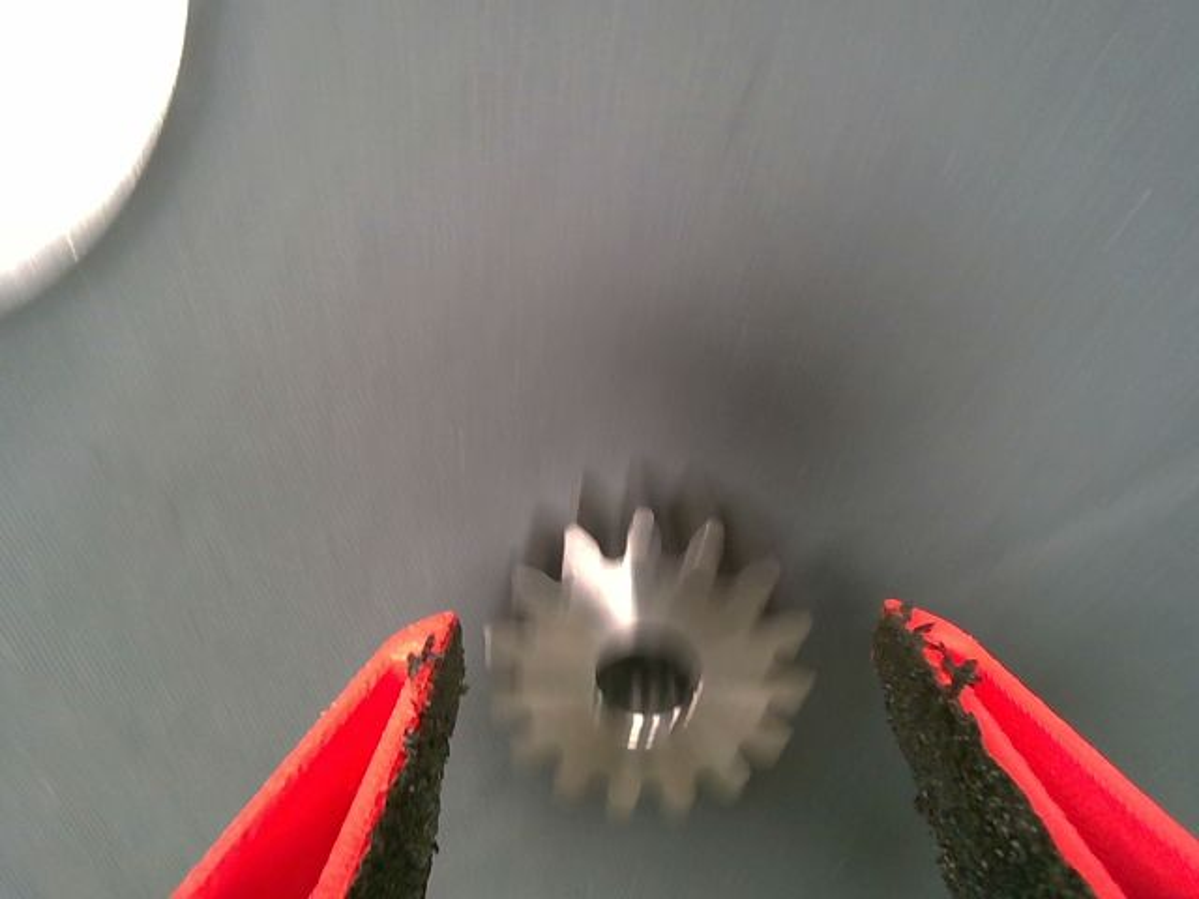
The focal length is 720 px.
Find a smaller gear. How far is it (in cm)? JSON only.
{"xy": [643, 669], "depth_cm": 12.1}
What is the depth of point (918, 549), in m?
0.13
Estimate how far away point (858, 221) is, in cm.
11.4
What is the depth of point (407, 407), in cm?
12.3
